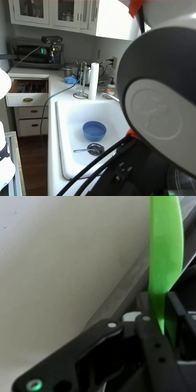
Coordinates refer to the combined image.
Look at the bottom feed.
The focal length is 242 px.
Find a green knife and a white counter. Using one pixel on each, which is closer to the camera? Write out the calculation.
Green knife: pixel (165, 227), depth ≈ 15.3 cm
White counter: pixel (49, 243), depth ≈ 31.7 cm
Comparison: 15.3 < 31.7
Closer to the camera: green knife
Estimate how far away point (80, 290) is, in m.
0.334
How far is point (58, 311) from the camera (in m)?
0.327
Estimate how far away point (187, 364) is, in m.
0.097
